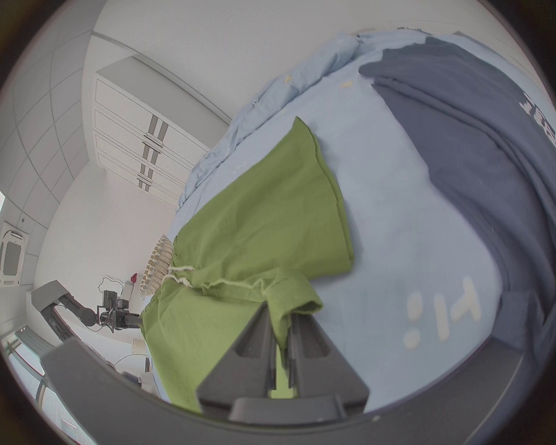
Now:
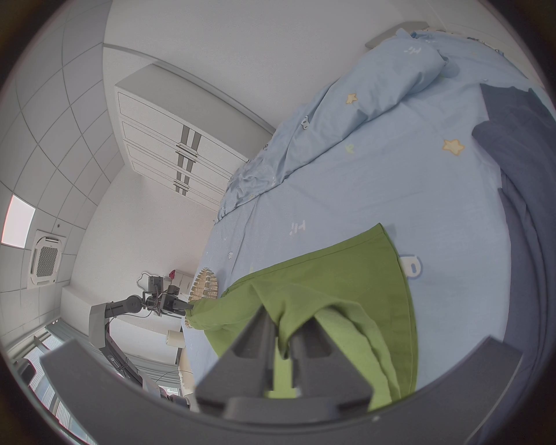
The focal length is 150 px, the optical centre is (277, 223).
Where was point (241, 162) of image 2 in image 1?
[203, 152]
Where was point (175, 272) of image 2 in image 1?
[136, 275]
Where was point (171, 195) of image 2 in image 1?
[134, 191]
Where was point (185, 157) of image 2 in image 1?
[151, 148]
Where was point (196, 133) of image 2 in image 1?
[164, 123]
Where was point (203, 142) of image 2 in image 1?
[169, 132]
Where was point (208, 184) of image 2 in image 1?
[171, 177]
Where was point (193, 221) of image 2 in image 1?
[155, 220]
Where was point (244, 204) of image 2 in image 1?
[203, 182]
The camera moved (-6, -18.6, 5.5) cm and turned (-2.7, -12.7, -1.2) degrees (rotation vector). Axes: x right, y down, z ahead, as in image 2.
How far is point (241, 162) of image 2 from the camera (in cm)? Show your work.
Same point in image 1: (203, 152)
Lens distortion: too large to triangulate
Estimated depth ≈ 131.8 cm
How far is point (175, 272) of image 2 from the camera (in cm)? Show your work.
Same point in image 1: (136, 275)
Lens distortion: too large to triangulate
Estimated depth ≈ 275.3 cm
